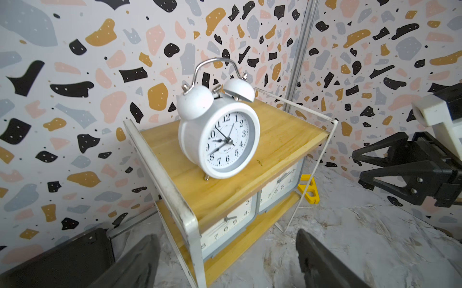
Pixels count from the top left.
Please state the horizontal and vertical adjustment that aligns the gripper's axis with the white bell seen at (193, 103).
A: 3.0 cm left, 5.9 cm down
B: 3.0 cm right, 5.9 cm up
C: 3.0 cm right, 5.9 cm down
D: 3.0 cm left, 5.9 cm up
D
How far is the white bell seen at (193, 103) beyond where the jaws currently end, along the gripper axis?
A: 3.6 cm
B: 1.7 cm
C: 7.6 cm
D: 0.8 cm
C
